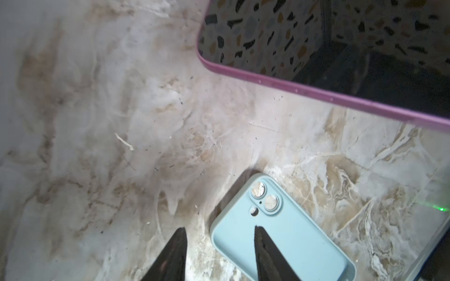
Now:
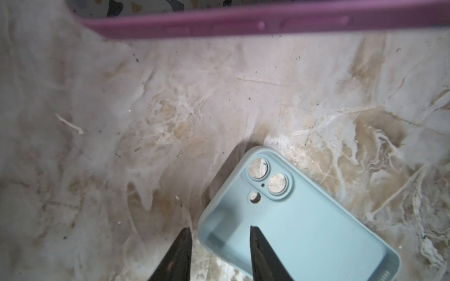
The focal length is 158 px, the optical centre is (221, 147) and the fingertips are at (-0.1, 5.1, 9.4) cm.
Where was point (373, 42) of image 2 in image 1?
[338, 111]
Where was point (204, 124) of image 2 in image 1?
[223, 153]
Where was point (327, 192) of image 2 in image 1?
[306, 212]
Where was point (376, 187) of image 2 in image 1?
[340, 212]
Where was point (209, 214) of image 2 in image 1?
[219, 222]
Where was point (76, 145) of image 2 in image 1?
[126, 158]
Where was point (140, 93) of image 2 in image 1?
[180, 126]
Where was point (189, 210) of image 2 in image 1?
[204, 217]
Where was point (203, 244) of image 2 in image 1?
[214, 246]
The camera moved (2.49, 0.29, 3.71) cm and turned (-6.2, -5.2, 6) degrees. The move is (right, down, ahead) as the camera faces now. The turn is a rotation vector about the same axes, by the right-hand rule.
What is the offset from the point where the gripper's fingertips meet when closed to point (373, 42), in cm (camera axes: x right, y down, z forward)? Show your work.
Same point in image 1: (338, 111)
Lens distortion: small, but non-square pixels can throw off triangulation
Depth by eye ≈ 11.0 cm
Right of the camera ≈ 10.5 cm
Down from the camera ≈ -6.8 cm
Offset = (right, down, depth) − fingertips = (10.5, -6.8, 11.0) − (-0.1, 5.1, 9.4) = (10.6, -11.9, 1.6) cm
Between the fingers? no
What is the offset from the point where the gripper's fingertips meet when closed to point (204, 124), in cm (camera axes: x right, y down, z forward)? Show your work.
Same point in image 1: (223, 153)
Lens distortion: small
Without the rotation = (223, 153) rotated by (6.2, 5.2, -6) degrees = (237, 135)
Disparity in x = 237 − 204 = 33 px
Pixels from centre = 237 − 221 = 16 px
Depth = (focal length × move right − pixels from centre × move ahead) ÷ disparity = (158 × 2.49 − 16 × 3.71) ÷ 33 = (393.42 − 59.36) ÷ 33 = 334.06 ÷ 33 = 10.1 cm
Right of the camera = (x − centre x) × depth ÷ focal length = (204 − 221) × 10.1 ÷ 158 = -1.1 cm
Down from the camera = (y − centre y) × depth ÷ focal length = (124 − 147) × 10.1 ÷ 158 = -1.5 cm
Offset = (right, down, depth) − fingertips = (-1.1, -1.5, 10.1) − (-0.1, 5.1, 9.4) = (-1.0, -6.6, 0.7) cm
Between the fingers? no
